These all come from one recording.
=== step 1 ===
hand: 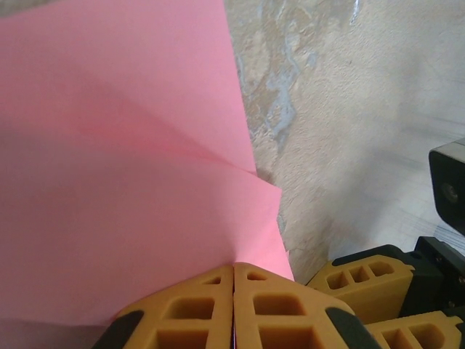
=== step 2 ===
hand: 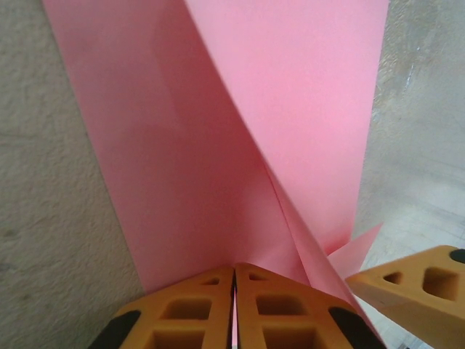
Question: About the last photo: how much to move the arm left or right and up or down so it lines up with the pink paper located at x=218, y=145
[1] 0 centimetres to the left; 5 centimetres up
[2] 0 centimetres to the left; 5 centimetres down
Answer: 1

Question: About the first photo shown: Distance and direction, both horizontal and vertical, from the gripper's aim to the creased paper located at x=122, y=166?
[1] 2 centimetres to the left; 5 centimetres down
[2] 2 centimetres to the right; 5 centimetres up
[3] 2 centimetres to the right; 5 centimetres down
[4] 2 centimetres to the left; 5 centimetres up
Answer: 4

